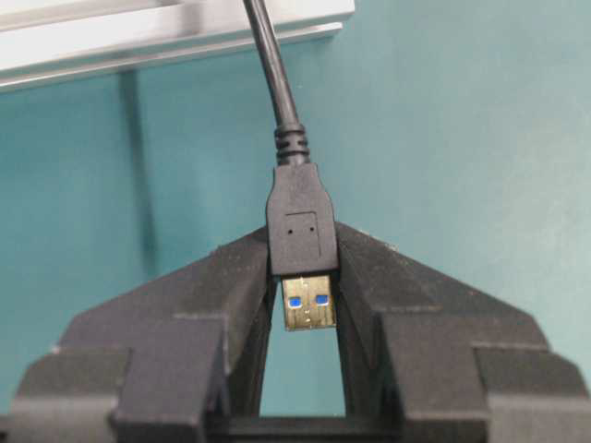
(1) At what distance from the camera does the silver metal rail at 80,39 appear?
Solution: Depth: 17.6 centimeters.
